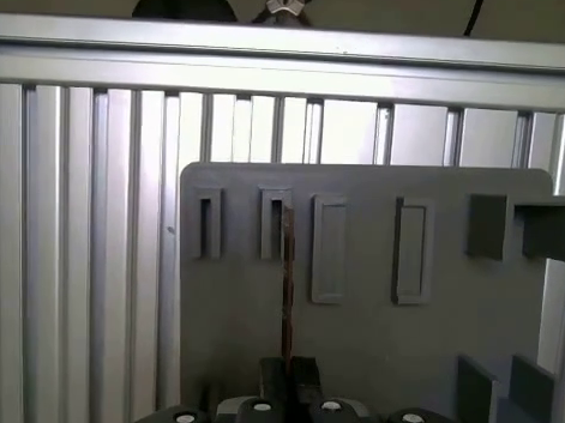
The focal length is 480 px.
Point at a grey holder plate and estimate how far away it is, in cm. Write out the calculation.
Position in the image: (416, 277)
Opposite edges: (181, 284), (541, 293)
Span in pixels = sqrt((541 - 181)^2 + (293 - 284)^2) = 360 px
Real span ≈ 20.5 cm
Distance from the camera = focal length * real span / span in pixels = 480 * 20.5 / 360 = 27.3 cm
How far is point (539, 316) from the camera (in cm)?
27.2
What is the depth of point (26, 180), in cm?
26.8
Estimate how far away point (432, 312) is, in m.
0.268
